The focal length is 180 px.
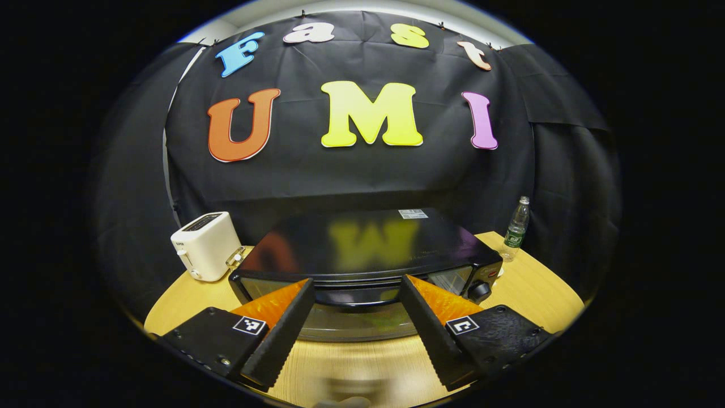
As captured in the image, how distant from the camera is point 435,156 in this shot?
524 millimetres

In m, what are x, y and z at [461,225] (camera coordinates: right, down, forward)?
(0.398, 0.071, 0.619)

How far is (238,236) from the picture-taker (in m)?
0.522

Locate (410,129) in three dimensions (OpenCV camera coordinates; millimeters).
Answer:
(158, -281, 496)

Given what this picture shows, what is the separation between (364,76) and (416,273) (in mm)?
630

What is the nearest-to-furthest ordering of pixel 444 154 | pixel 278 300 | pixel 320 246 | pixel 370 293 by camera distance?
pixel 278 300, pixel 370 293, pixel 320 246, pixel 444 154

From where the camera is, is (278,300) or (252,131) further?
(252,131)

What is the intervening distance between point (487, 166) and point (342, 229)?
63.1cm

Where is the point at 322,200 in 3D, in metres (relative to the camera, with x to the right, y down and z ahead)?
(-0.110, -0.029, 0.521)

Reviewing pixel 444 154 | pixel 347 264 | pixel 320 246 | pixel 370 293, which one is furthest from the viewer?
pixel 444 154

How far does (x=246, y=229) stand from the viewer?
519 millimetres

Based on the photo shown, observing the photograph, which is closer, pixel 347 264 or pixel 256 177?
pixel 347 264

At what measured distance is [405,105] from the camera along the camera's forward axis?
1.559ft

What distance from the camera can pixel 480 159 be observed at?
53.8 cm

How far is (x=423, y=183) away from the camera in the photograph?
54.4 cm

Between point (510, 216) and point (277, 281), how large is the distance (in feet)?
3.102

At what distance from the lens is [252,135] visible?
443 mm

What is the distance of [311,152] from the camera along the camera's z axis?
48.2 centimetres

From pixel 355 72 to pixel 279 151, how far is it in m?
0.389

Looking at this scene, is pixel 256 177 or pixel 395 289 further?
pixel 256 177

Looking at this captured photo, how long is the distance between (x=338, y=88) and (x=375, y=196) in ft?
1.343

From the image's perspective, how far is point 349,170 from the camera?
0.509 meters

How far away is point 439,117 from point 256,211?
2.281 ft
